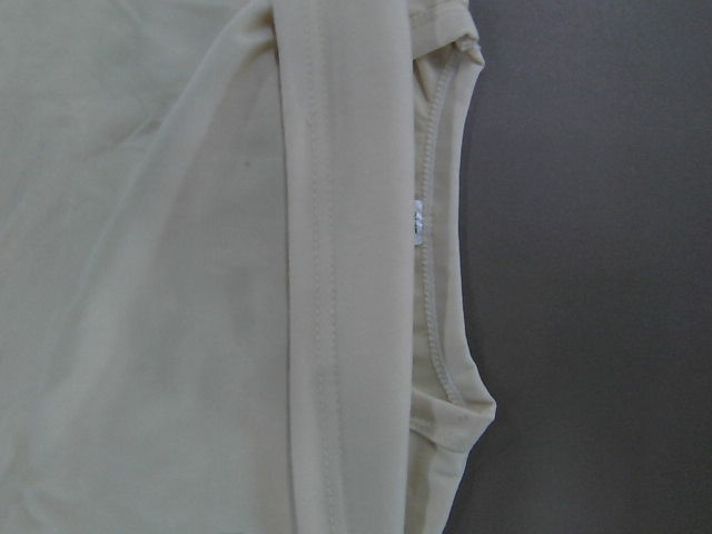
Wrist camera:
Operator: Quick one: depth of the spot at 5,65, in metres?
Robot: roughly 0.250 m
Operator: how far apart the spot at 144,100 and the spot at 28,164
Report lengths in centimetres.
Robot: roughly 6.1 cm
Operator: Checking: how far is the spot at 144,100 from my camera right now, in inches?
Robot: roughly 9.5 in
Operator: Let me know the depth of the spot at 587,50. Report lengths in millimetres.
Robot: roughly 224 mm
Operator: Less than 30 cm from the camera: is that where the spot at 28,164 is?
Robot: yes
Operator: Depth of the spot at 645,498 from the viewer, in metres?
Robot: roughly 0.207 m
